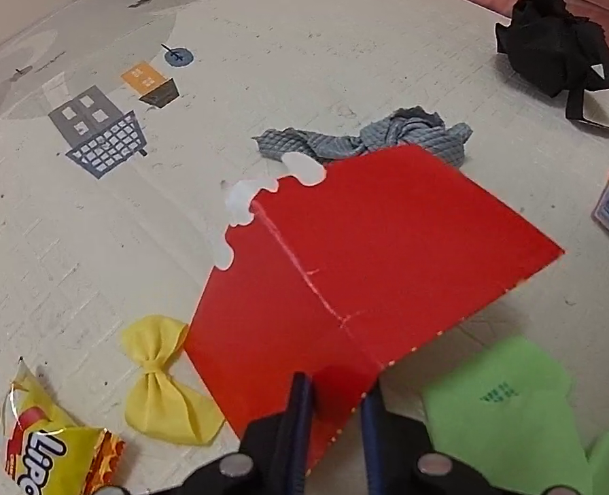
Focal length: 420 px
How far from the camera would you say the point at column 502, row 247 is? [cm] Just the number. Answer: 12.8
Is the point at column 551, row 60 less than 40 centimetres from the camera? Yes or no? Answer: yes
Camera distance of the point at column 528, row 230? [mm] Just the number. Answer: 135
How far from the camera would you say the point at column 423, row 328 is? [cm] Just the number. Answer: 10.6
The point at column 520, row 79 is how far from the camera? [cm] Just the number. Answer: 29.4
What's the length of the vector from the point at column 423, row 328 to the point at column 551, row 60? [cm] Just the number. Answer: 25.7
